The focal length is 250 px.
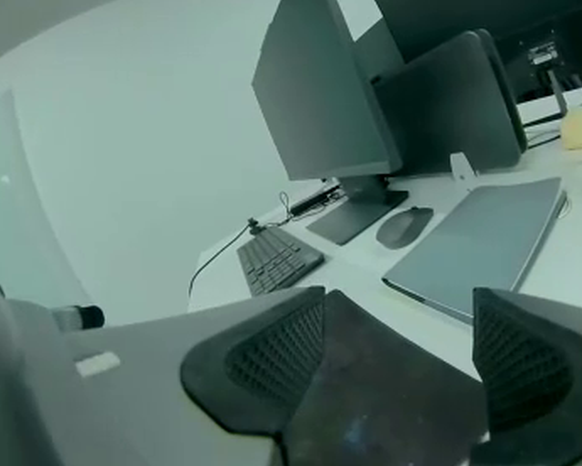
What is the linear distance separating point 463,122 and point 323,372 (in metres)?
0.410

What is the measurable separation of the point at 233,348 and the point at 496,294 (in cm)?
9.8

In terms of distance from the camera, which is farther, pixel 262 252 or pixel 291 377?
pixel 262 252

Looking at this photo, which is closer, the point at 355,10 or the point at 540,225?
the point at 540,225

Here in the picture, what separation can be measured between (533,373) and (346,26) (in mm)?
342

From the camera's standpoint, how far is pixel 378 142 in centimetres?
27.4

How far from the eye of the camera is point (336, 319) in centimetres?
29.5

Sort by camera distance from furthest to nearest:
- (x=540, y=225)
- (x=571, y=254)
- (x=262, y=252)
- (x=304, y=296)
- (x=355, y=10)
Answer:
(x=355, y=10)
(x=262, y=252)
(x=540, y=225)
(x=571, y=254)
(x=304, y=296)

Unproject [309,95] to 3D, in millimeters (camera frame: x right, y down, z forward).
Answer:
(18, -220, 381)

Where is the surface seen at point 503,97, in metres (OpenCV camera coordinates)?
(0.294, -0.188, 0.238)

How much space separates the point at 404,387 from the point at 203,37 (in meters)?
2.158

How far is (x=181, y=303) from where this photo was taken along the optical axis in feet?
5.722

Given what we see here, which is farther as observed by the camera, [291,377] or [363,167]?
[363,167]

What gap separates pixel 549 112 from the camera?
391 mm

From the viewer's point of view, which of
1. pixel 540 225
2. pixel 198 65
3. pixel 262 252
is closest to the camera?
pixel 540 225

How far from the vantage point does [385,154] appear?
0.275m

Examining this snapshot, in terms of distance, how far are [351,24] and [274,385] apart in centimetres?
257.2

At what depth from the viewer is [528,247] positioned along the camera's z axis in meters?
0.170

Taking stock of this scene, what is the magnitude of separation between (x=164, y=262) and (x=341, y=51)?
68.25 inches

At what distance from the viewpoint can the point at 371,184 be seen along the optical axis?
19.22 inches

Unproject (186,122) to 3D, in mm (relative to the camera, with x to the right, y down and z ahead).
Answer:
(-720, -670, 1627)

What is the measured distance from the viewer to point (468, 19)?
12.20 inches

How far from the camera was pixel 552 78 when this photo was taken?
0.251m
